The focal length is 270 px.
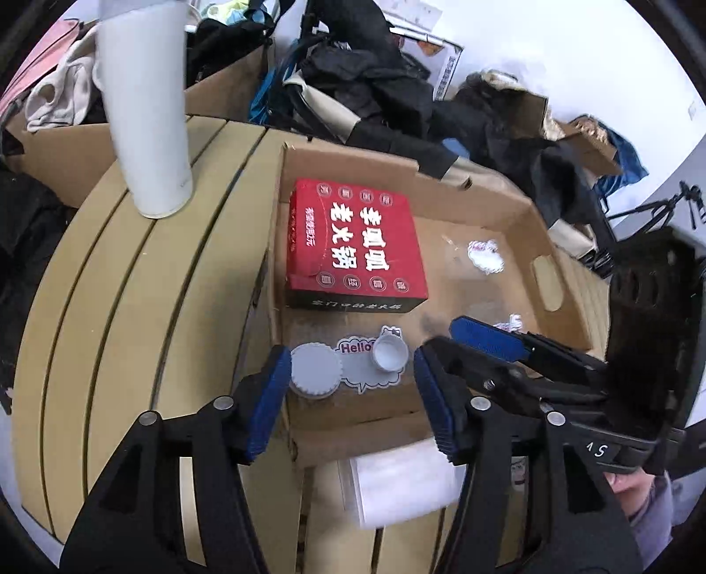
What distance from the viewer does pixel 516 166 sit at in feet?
1.275

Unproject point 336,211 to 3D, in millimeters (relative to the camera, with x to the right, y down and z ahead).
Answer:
(-11, -55, 213)

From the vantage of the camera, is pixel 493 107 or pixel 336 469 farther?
pixel 493 107

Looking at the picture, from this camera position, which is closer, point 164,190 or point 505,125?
point 164,190

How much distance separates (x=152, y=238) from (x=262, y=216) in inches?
4.15

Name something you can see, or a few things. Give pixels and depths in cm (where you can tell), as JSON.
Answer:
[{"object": "shallow cardboard box", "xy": [512, 198], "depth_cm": 28.2}, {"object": "clear plastic packet", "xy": [397, 485]}, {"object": "white ridged cap", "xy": [316, 371], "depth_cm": 16.9}, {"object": "red carton", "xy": [353, 247], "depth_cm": 20.4}, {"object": "small white cup-shaped lid", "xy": [388, 352], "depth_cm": 20.0}, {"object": "tall white flask", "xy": [141, 102]}]

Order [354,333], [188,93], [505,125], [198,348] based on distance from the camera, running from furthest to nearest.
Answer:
1. [505,125]
2. [188,93]
3. [354,333]
4. [198,348]

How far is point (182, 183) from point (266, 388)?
0.201 metres

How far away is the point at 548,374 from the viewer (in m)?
0.136

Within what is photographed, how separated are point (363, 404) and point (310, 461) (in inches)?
3.48

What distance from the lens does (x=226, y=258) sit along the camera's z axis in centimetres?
20.6

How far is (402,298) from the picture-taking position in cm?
20.0

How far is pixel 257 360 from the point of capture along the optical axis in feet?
0.588

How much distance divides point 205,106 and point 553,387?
547 mm

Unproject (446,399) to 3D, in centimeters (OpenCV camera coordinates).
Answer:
(3.1, 3.9, 7.9)

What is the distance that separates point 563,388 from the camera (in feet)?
0.287

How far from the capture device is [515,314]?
0.276 meters

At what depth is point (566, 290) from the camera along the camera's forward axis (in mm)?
245
